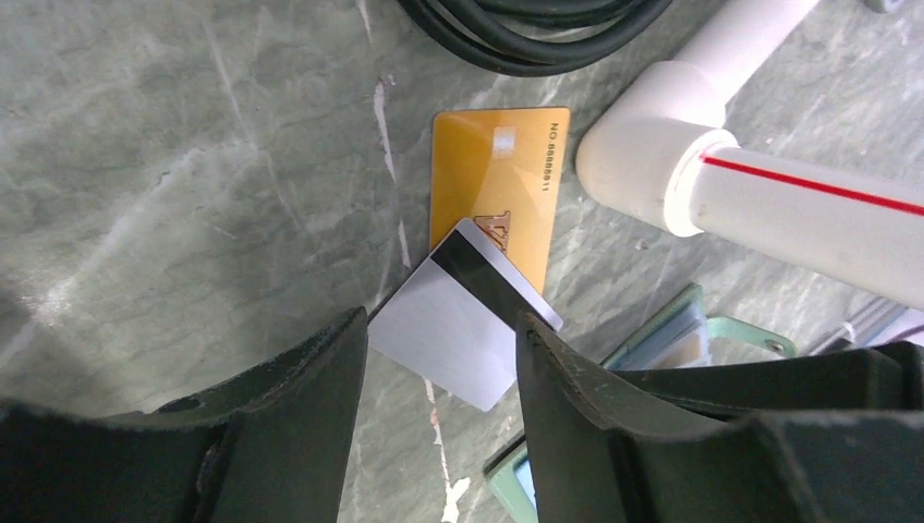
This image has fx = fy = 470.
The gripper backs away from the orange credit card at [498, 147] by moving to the left.
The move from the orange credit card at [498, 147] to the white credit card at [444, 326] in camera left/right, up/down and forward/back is 1.9 centimeters left, 6.1 centimeters down and 2.1 centimeters forward.
